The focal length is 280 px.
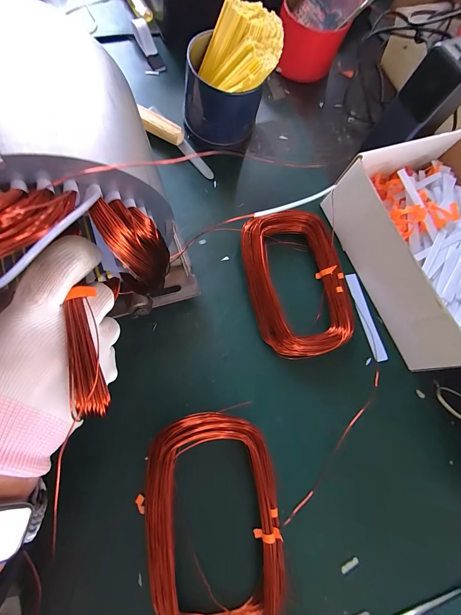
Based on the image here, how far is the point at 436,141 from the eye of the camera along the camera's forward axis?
359 mm

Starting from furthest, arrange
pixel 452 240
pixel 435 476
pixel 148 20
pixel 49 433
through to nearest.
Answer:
pixel 148 20
pixel 452 240
pixel 435 476
pixel 49 433

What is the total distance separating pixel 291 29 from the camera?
1.339 ft

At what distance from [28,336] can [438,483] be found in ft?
1.332

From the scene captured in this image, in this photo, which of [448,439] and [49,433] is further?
[448,439]

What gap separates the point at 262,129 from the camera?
42.2 cm

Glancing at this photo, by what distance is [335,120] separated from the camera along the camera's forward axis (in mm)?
449

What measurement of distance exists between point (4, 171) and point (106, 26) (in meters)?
0.557

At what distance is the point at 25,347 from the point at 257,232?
0.870 ft

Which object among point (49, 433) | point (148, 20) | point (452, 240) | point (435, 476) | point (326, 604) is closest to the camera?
point (49, 433)

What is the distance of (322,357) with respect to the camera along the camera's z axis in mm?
324

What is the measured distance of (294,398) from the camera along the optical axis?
0.300 m

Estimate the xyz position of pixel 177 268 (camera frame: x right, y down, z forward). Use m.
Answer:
(-0.059, -0.040, 0.290)

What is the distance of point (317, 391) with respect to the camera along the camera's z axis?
1.018 feet

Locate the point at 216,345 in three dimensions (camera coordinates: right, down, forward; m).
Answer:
(-0.019, 0.042, 0.298)

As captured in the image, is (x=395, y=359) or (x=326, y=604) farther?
(x=395, y=359)

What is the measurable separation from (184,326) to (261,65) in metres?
0.291

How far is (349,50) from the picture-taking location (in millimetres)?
501

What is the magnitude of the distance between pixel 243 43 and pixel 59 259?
1.102 ft

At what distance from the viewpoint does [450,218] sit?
0.348 meters

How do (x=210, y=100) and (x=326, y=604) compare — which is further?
(x=210, y=100)

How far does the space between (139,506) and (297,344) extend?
221 millimetres

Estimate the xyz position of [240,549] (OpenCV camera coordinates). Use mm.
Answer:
(7, 221, 248)
